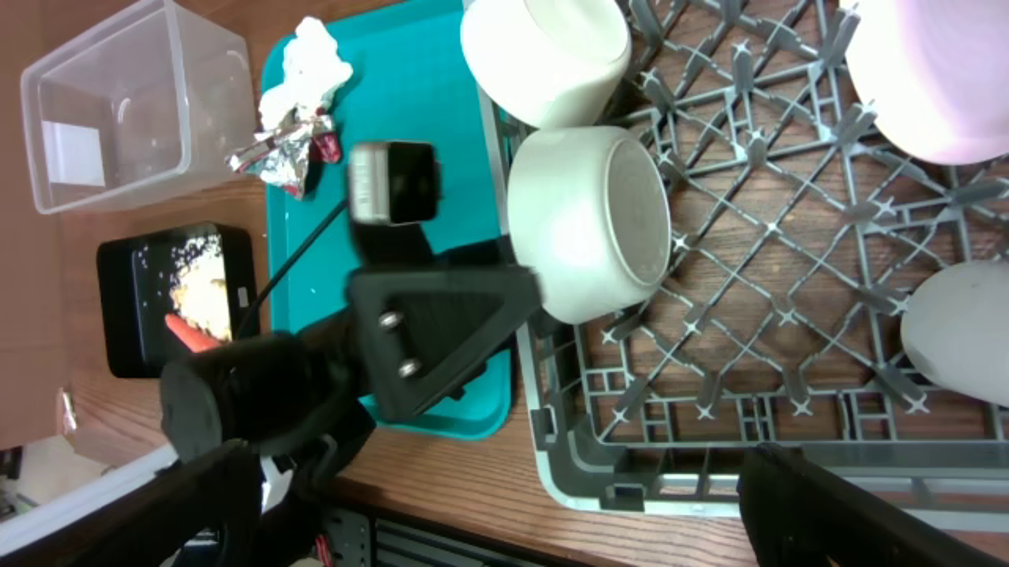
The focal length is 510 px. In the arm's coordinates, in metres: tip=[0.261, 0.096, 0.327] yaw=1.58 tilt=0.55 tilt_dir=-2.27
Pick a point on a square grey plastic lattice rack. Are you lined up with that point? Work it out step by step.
Square grey plastic lattice rack: at (754, 359)
Spot straight below the gripper: (683, 298)
Offset right in the image ≈ 0.051 m
Offset up in the image ≈ -0.042 m
Image right, in the arm's axes = (cos(yaw), sin(yaw)) = (cos(1.58), sin(1.58)) = (-0.009, 1.000)
Image up, in the arm's axes = (-sin(yaw), cos(yaw)) = (-1.000, -0.009)
Move = offset right × image right + offset up × image up = 0.051 × (-0.009, 1.000) + (-0.042) × (-1.000, -0.009) = (0.042, 0.051) m
Goal = tip + move = (0.261, 0.096) + (0.042, 0.051) = (0.303, 0.147) m
Distance to move = √(0.042² + 0.051²) = 0.066 m
Lined up (within 0.02 m)? 0.066 ≥ 0.02, so no
